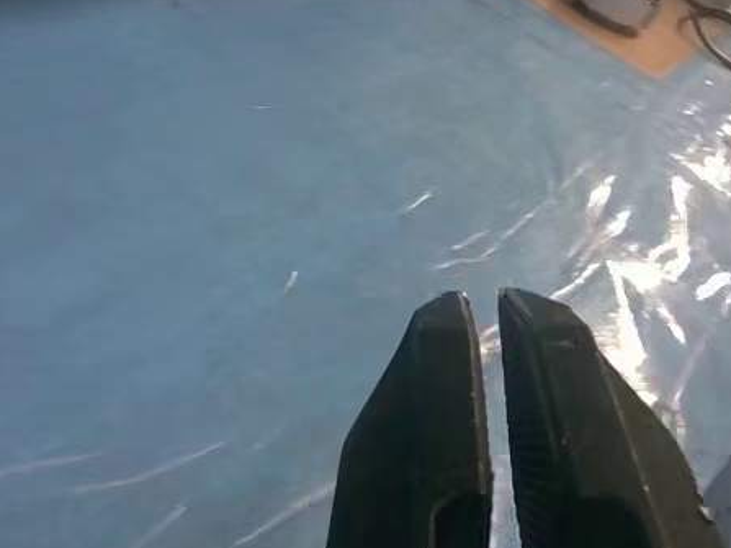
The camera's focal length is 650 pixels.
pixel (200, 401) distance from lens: 7.4 inches
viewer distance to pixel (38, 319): 7.5 inches
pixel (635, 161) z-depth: 15.8 inches
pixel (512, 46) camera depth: 18.5 inches
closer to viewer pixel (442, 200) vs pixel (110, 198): pixel (110, 198)
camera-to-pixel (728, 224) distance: 15.0 inches
